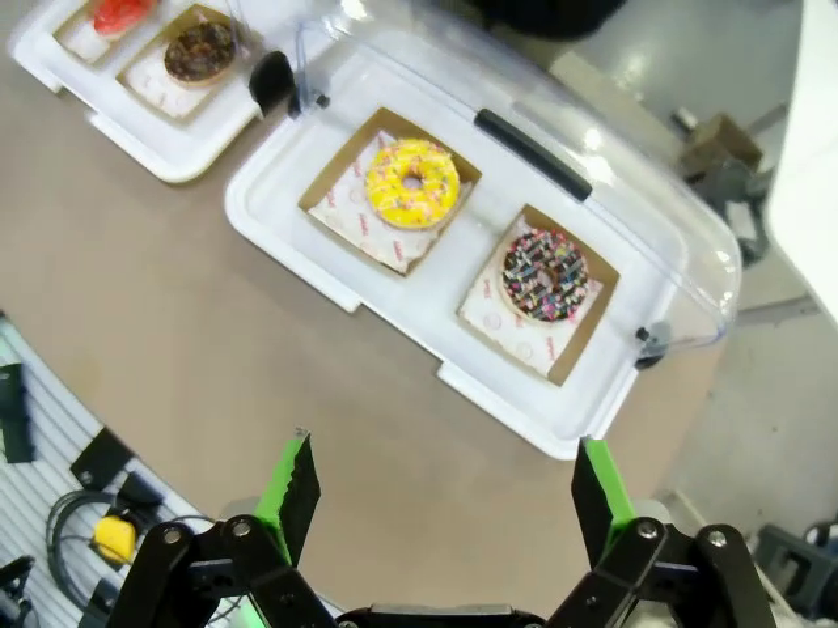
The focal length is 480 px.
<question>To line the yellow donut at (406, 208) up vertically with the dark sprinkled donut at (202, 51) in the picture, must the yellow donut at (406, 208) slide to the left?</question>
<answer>yes</answer>
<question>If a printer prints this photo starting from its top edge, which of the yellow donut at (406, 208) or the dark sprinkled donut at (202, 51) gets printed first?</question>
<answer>the dark sprinkled donut</answer>
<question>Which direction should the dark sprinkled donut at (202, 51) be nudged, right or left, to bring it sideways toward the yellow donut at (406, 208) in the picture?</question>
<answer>right</answer>
